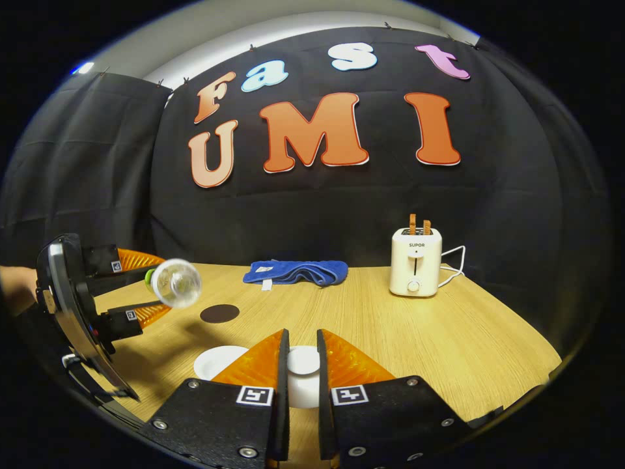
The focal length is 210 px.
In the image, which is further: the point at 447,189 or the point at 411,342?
the point at 447,189

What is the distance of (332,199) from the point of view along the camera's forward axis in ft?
2.102

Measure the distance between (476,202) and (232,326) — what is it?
0.744m

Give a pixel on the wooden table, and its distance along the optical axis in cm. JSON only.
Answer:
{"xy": [435, 339], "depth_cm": 25.0}

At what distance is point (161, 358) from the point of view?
0.714 feet

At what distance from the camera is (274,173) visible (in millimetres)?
674

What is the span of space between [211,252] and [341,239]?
0.570m

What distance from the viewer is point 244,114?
25.40 inches

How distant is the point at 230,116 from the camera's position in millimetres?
661

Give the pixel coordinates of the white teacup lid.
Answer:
(303,363)

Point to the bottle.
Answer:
(176, 283)

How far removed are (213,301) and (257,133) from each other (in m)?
0.644

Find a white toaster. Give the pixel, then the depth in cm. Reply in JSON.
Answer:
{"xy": [415, 262], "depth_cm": 39.8}

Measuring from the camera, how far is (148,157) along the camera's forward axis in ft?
2.558

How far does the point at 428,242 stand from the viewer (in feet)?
1.247

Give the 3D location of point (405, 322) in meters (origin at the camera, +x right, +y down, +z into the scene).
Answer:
(0.173, 0.181, 0.321)

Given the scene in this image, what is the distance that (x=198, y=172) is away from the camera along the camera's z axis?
0.750m

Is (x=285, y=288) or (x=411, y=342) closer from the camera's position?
(x=411, y=342)

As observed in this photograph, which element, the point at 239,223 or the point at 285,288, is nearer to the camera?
the point at 285,288

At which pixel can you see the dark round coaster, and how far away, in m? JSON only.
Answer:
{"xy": [219, 313], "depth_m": 0.411}

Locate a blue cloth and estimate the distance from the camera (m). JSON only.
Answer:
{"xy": [298, 271], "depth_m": 0.608}

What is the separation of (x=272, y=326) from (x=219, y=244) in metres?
0.573

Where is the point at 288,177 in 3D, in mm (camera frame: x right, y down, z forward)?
(-77, -216, 664)
